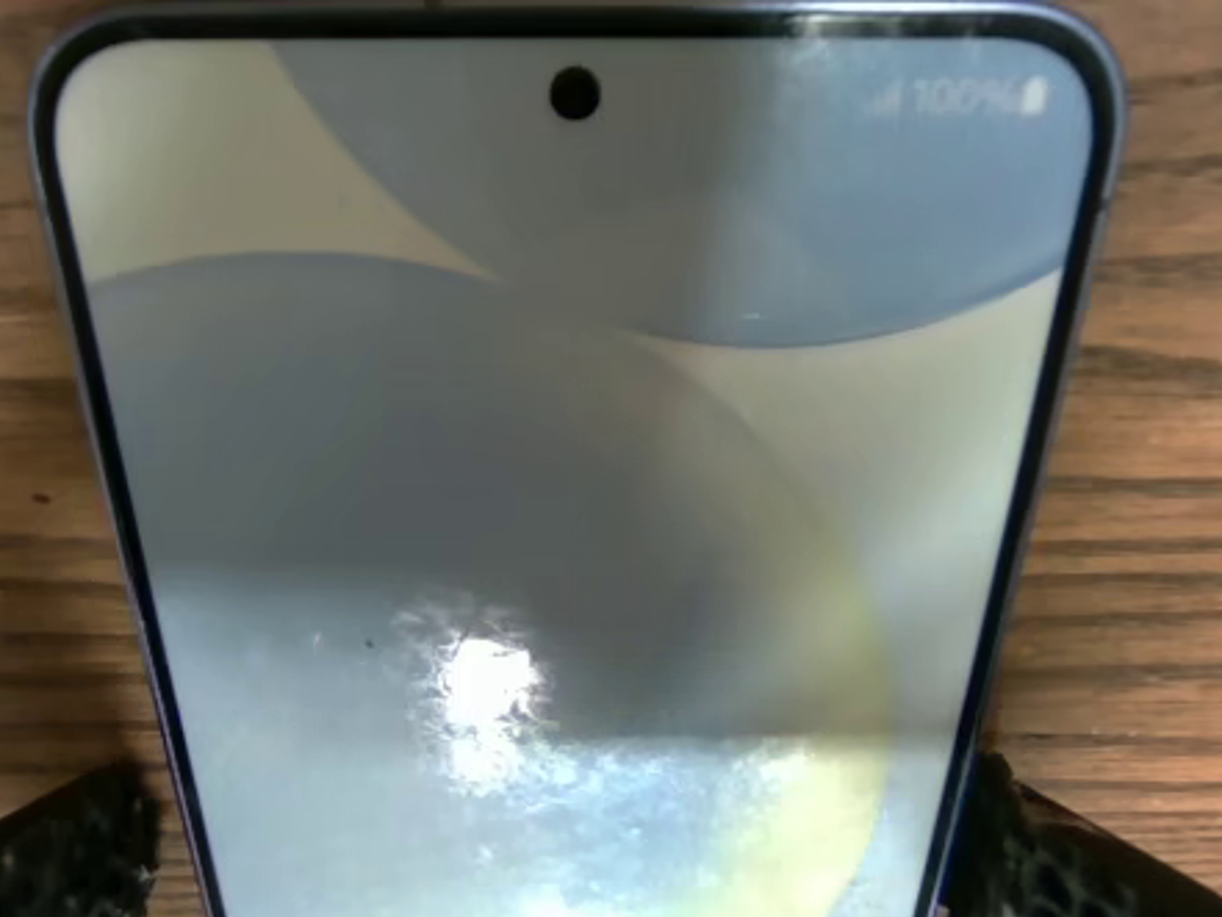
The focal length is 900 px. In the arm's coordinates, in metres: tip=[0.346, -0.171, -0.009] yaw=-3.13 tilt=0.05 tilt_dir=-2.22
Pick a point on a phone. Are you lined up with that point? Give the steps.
Phone: pixel (574, 300)
Spot straight below the gripper: (552, 819)
Gap right in the image ≈ 0.001 m
Gap up in the image ≈ 0.055 m
Image right, in the arm's axes = (cos(yaw), sin(yaw)) = (cos(-3.13), sin(-3.13)) = (-1.000, -0.012)
Image up, in the arm's axes = (-sin(yaw), cos(yaw)) = (0.012, -1.000)
Move = gap right × image right + gap up × image up = 0.001 × (-1.000, -0.012) + 0.055 × (0.012, -1.000) = (0.000, -0.055) m
Goal = tip + move = (0.346, -0.171) + (0.000, -0.055) = (0.346, -0.226) m
Length of the move = √(0.000² + (-0.055)²) = 0.055 m
Lined up (within 0.02 m)? 0.055 ≥ 0.02, so no
